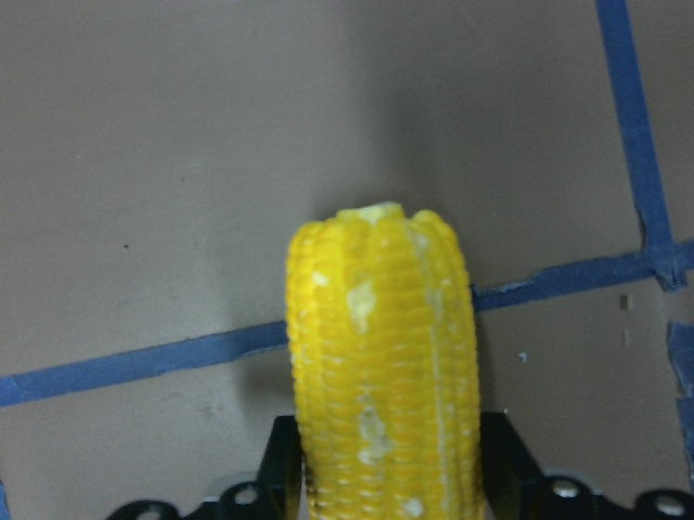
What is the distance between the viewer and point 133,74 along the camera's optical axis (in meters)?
0.178

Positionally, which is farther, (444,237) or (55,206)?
(55,206)

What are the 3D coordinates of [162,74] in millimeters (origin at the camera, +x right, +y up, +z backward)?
(-66, 66, -177)

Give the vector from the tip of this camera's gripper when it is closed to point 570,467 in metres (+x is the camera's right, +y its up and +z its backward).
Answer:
(0.068, -0.017, -0.022)

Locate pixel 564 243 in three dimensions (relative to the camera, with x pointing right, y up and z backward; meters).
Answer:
(0.075, 0.007, -0.177)

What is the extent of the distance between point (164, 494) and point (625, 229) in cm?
19.3

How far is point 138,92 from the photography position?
0.178m

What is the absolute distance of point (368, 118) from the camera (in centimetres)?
17.6

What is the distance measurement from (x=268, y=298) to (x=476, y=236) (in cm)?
7.8

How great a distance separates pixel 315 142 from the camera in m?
0.177

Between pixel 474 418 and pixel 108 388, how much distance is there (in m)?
0.132

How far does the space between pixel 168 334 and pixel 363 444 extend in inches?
3.66

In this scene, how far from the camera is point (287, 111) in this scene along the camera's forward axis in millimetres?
177

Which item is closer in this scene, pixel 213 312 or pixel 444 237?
pixel 444 237

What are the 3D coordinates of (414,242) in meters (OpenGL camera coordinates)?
(0.016, 0.005, -0.127)

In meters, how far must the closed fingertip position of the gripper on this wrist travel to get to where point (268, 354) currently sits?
0.053

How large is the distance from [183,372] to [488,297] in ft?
0.372

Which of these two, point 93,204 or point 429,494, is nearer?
point 429,494

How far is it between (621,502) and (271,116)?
0.189 metres

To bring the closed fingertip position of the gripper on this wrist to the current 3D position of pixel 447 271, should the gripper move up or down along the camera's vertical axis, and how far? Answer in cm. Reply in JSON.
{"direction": "up", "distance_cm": 5.5}

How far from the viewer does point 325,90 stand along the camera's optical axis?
0.176m

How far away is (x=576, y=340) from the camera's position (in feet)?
0.587

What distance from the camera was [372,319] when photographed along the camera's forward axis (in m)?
0.123

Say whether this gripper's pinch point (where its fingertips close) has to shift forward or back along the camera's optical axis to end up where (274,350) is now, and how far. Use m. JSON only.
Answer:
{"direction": "forward", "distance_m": 0.022}

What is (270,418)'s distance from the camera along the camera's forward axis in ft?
0.606
